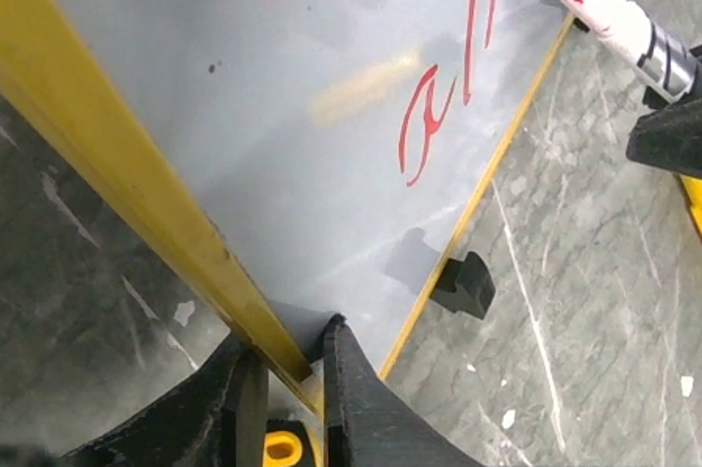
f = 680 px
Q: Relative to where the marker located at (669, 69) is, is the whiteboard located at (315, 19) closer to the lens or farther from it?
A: closer
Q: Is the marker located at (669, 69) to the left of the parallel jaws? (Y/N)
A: N
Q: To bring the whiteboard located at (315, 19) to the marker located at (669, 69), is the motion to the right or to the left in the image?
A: right
